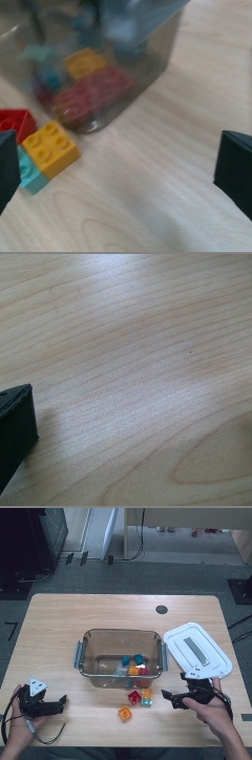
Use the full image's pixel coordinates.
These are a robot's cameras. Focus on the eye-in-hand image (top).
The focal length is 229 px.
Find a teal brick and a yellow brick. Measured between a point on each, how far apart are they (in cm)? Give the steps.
Teal brick: pixel (31, 175), depth ≈ 15.9 cm
Yellow brick: pixel (50, 146), depth ≈ 16.7 cm
Offset across the image ≈ 2.3 cm
Depth offset = 16.7 − 15.9 = 0.8 cm
Straight-line distance = √(offset across the image² + depth offset²) = √(2.3² + 0.8²) = 2.4 cm
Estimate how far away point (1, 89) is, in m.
0.24
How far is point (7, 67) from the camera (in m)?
0.25
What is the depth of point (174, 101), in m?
0.20
